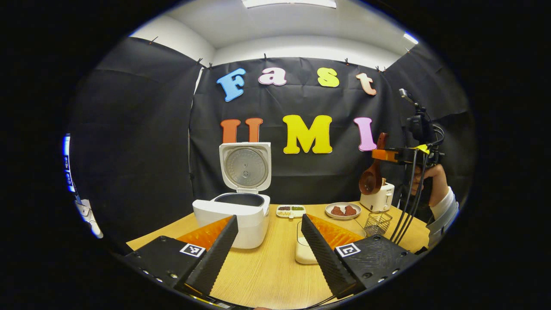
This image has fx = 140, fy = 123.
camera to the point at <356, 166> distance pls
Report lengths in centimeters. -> About 82.5 cm from the camera.
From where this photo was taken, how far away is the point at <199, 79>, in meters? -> Roughly 0.868 m.
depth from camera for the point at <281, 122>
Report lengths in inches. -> It's roughly 33.9 in from the lens.
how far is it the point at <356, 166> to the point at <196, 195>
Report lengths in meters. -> roughly 1.199 m
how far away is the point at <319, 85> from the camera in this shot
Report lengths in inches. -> Somewhere near 32.3 in.
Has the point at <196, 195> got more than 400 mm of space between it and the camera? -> Yes.
